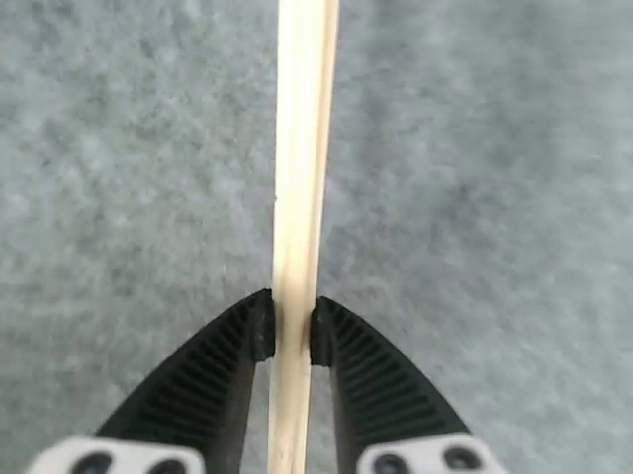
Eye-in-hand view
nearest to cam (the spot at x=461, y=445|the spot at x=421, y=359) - The spot at x=461, y=445.
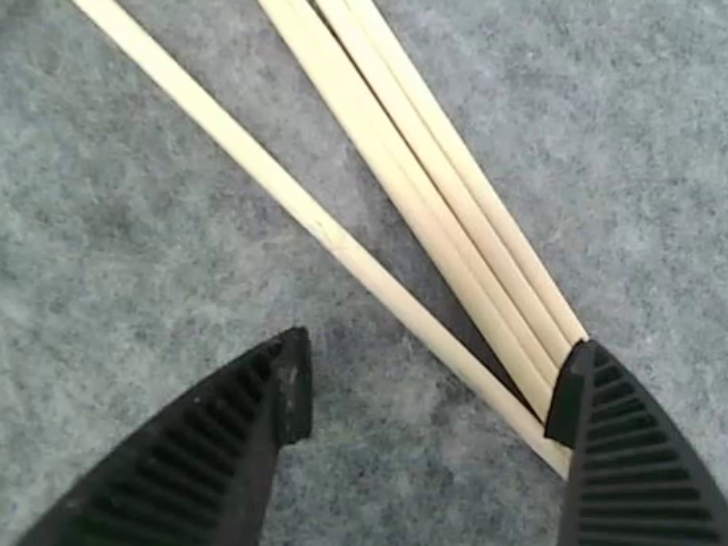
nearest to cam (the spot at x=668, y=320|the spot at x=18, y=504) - The spot at x=18, y=504.
